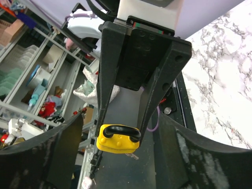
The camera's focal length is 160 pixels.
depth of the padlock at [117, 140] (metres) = 0.163
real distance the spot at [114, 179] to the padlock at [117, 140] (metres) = 0.530
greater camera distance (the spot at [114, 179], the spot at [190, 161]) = spot at [114, 179]
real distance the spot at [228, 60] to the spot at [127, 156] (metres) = 0.502
